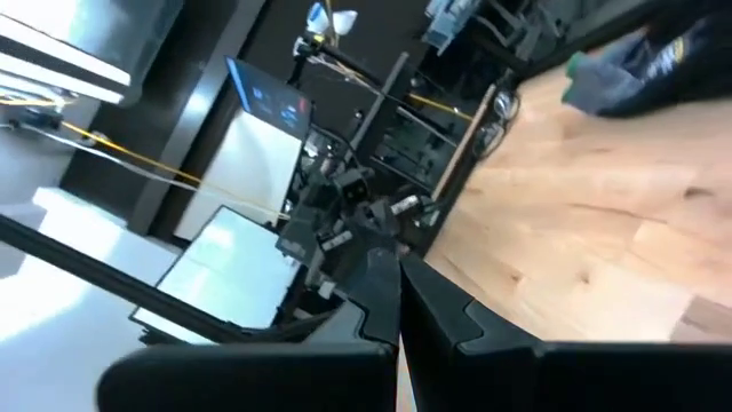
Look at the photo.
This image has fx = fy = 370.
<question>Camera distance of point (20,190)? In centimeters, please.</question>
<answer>279.0 centimeters</answer>
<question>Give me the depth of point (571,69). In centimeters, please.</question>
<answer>40.0 centimeters</answer>
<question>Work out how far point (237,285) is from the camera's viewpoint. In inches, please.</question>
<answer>107.4 inches</answer>
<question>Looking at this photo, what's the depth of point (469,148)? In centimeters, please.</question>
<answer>77.0 centimeters</answer>
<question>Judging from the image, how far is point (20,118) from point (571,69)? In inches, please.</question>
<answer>133.8 inches</answer>
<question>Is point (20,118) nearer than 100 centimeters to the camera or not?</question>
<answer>nope</answer>
